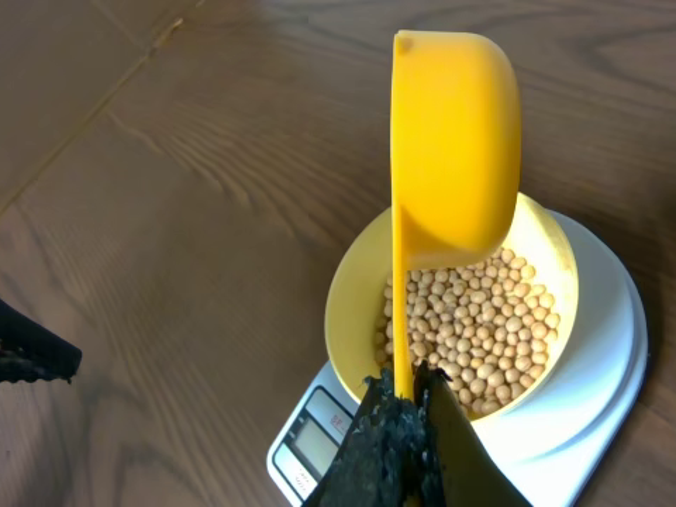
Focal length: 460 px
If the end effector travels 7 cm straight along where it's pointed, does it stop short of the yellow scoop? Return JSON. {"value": false}
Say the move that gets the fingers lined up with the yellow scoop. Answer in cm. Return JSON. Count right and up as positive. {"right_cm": 1.4, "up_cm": 5.9}
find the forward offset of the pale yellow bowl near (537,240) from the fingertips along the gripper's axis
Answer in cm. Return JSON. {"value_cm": 12.1}
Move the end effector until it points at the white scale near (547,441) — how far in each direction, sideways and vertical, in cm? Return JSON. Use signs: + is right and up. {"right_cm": 6.7, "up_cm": -8.8}
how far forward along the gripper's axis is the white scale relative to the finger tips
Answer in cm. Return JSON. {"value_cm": 7.6}
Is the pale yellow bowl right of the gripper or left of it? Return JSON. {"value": "right"}
